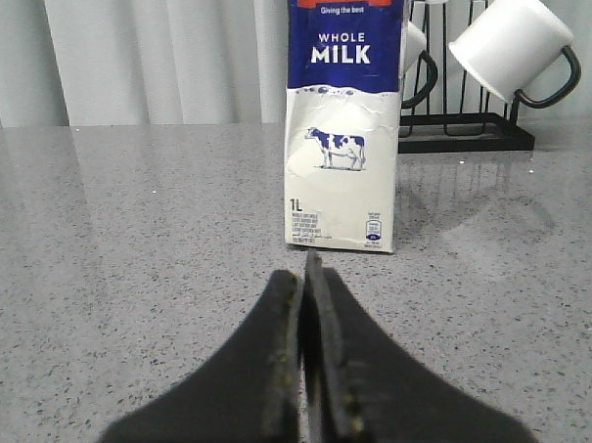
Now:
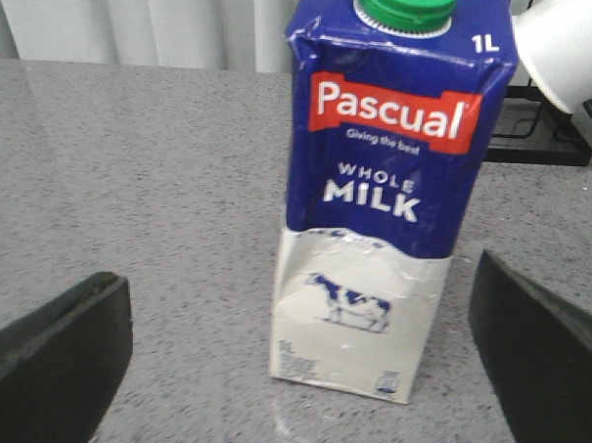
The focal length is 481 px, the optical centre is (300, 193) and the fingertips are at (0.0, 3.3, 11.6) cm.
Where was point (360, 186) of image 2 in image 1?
[333, 48]
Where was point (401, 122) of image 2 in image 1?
out of view
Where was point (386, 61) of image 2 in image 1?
out of view
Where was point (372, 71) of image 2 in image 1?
out of view
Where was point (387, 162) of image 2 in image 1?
[347, 25]
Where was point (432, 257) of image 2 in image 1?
[384, 91]
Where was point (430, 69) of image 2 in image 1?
out of view
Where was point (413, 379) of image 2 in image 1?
[392, 224]
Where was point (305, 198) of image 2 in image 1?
[299, 61]
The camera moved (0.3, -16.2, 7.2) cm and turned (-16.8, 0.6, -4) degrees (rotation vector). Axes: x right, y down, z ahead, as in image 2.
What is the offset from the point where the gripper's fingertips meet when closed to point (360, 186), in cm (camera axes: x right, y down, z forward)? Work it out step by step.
Same point in image 1: (333, 48)
Lens distortion: small
Without the rotation = (333, 48) rotated by (16.8, -0.6, 4) degrees = (349, -123)
Disparity in y = -123 − 186 = -309 px
Pixels from centre = -123 − 193 = -316 px
Depth = (focal length × move down − pixels from centre × move ahead) / disparity = (481 × (-16.2) − (-316) × 7.2) / (-309) = (-7792.2 − (-2275.2)) / (-309) = -5517 / (-309) = 17.9 cm
Right of the camera = (x − centre x) × depth / focal length = (360 − 300) × 17.9 / 481 = 2.2 cm
Down from the camera = (y − centre y) × depth / focal length = (186 − 193) × 17.9 / 481 = -0.3 cm
Offset = (right, down, depth) − fingertips = (2.2, -0.3, 17.9) − (0.0, 3.3, 11.6) = (2.2, -3.6, 6.3) cm
Between the fingers? no
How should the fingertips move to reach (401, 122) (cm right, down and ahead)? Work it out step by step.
Same point in image 1: out of view, so can't triangulate
Estimated depth ≈ 15.8 cm
Right of the camera = (x − centre x) × depth / focal length = (401 − 300) × 15.8 / 481 = 3.3 cm
Down from the camera = (y − centre y) × depth / focal length = (122 − 193) × 15.8 / 481 = -2.3 cm
Offset = (right, down, depth) − fingertips = (3.3, -2.3, 15.8) − (0.0, 3.3, 11.6) = (3.3, -5.6, 4.2) cm
Between the fingers? no
